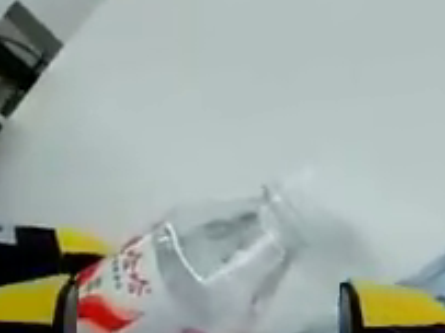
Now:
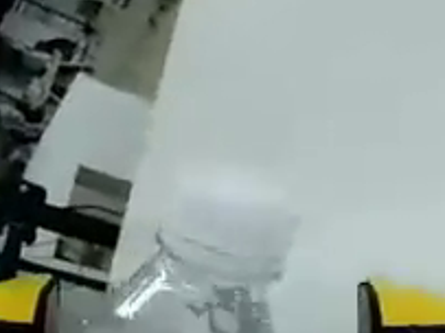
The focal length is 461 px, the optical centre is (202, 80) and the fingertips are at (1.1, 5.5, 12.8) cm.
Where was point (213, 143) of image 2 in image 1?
[152, 45]
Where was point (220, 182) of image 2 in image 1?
[141, 75]
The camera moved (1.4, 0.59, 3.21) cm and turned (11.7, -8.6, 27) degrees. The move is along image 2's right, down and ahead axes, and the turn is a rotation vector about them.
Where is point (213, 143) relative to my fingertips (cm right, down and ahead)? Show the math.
In image 1: (152, 45)
Lens distortion: too large to triangulate
Depth ≈ 38.8 cm
Right of the camera = (x - centre x) · depth / focal length = (213 - 202) · 38.8 / 461 = 0.9 cm
Down from the camera = (y - centre y) · depth / focal length = (143 - 80) · 38.8 / 461 = 5.3 cm
From the fingertips = (right, down, depth) - fingertips = (0.9, 5.3, 38.8) - (1.1, 5.5, 12.8) = (-0.2, -0.2, 26.0) cm
Would the fingertips close on that exact spot? no
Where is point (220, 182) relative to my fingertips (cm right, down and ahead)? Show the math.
In image 1: (141, 75)
Lens distortion: too large to triangulate
Depth ≈ 34.6 cm
Right of the camera ≈ 1.3 cm
Down from the camera ≈ 7.8 cm
From the fingertips = (right, down, depth) - fingertips = (1.3, 7.8, 34.6) - (1.1, 5.5, 12.8) = (0.2, 2.3, 21.8) cm
Would the fingertips close on that exact spot? no
